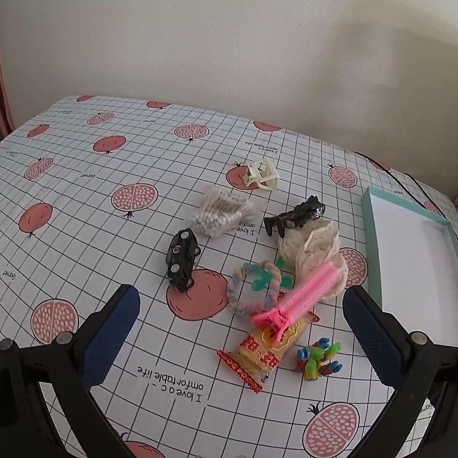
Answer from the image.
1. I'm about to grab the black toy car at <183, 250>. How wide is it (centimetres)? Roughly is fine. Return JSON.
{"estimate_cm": 3}
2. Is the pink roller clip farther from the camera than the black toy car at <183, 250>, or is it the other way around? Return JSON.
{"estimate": "black toy car"}
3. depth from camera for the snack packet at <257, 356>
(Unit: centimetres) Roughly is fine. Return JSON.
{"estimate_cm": 19}
